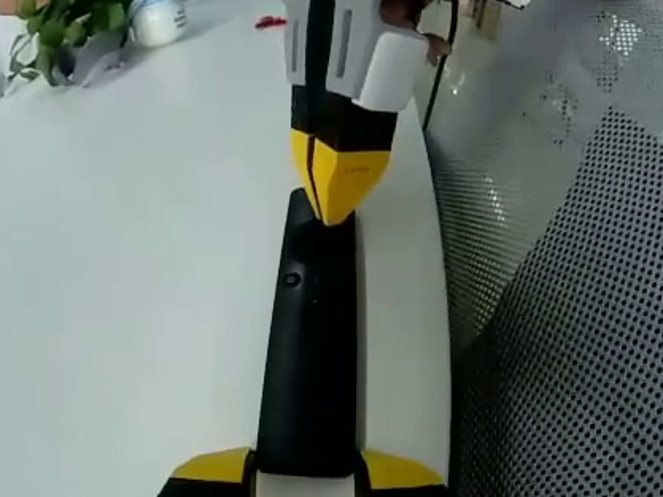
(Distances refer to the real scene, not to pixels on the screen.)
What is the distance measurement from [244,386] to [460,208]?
0.553ft

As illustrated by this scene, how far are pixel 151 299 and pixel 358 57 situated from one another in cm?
15.2

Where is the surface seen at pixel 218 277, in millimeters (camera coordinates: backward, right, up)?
(-171, -60, -15)

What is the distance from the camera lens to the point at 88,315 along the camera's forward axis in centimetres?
15.2

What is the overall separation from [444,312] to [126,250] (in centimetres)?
18.9

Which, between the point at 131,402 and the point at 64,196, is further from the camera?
the point at 64,196

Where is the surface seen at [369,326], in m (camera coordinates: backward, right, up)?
(-0.155, 0.018, -0.037)

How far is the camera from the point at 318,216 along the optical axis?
0.576 feet

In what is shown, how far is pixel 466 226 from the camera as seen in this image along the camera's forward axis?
19.9 cm

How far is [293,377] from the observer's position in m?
0.130

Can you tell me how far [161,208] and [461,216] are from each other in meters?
0.198

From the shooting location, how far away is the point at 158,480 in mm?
104

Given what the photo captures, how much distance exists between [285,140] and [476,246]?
163 millimetres

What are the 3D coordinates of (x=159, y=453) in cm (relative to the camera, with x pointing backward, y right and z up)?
(-11.2, -7.4, -8.8)

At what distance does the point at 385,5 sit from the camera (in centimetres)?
8.8

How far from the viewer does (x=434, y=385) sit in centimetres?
13.6

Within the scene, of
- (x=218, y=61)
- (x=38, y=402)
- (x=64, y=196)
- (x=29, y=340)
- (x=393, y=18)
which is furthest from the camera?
(x=218, y=61)

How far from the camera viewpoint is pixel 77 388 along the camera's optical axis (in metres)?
0.125

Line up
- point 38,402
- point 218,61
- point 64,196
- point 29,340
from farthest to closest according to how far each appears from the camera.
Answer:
point 218,61
point 64,196
point 29,340
point 38,402

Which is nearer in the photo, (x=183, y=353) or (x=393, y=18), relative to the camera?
(x=393, y=18)

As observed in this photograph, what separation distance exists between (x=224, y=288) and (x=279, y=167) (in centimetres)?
10.3

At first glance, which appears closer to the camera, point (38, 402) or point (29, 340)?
point (38, 402)

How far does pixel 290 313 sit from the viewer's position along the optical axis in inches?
5.88
